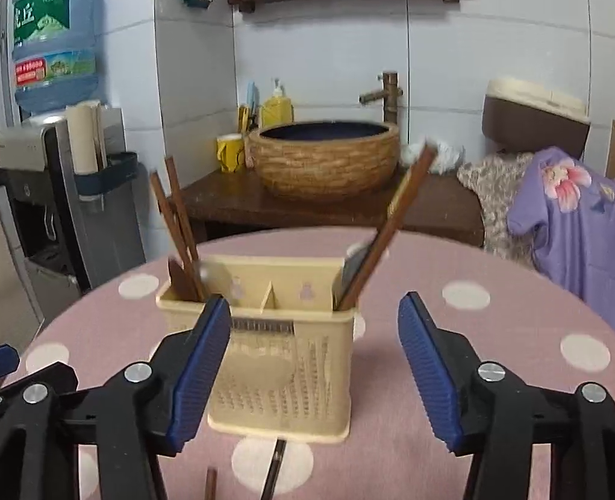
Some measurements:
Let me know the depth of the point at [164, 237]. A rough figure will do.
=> 107 cm
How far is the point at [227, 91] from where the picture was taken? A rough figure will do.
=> 116 cm
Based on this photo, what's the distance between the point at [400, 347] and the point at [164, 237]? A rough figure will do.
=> 86 cm
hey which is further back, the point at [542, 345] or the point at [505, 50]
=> The point at [505, 50]
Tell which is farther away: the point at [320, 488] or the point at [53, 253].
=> The point at [53, 253]
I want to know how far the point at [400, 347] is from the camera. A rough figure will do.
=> 42 cm
